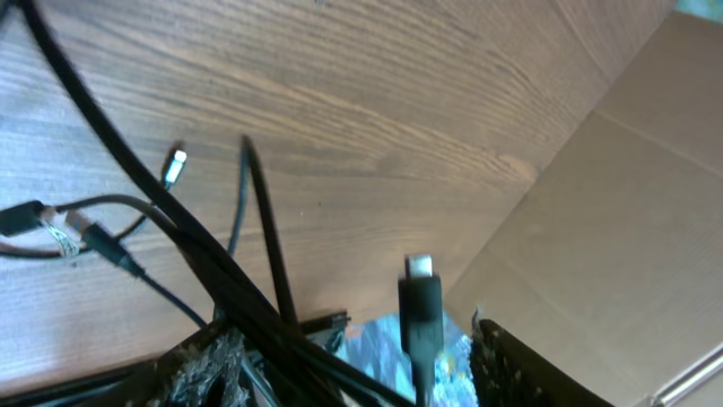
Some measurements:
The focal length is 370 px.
I want to know the distance between the gripper fingertips and the small connector at (20, 218). Report lengths in millimeters. Leave out the unit. 291
